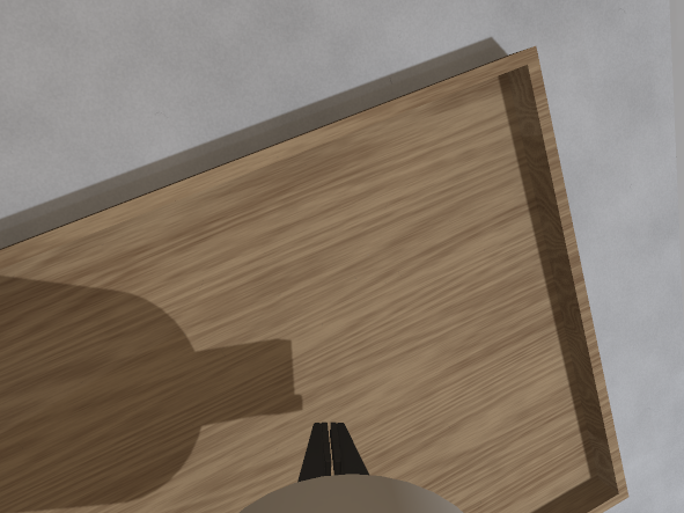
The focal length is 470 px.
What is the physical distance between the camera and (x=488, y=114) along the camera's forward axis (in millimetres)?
161

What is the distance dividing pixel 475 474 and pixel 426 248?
0.095m

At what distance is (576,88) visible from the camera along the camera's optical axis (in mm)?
174

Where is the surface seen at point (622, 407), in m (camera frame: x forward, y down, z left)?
(0.212, 0.065, -0.120)

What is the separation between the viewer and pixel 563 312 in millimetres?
186

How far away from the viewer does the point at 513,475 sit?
19.5 cm

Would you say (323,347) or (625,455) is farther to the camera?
(625,455)

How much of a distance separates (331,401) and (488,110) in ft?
0.368

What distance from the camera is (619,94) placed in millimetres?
181

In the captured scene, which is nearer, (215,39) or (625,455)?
(215,39)

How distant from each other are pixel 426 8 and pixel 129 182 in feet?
0.350

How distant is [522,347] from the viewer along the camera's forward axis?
0.605ft

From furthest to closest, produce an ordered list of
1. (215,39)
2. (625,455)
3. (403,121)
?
(625,455), (403,121), (215,39)

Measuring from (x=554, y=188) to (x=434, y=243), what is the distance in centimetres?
4.4

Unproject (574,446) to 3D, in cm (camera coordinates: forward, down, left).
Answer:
(20.3, 7.9, -9.6)

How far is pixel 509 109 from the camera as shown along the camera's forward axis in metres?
0.164

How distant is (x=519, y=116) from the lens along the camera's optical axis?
0.538ft

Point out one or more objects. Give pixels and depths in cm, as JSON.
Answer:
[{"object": "tray", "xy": [247, 342], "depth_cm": 14.8}]
